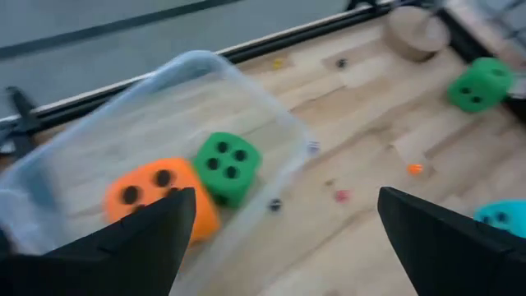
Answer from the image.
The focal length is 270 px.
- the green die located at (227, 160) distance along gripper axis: 0.213 meters
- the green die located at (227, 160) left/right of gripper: left
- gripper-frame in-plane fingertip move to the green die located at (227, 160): left 0.059 meters, then down 0.071 meters
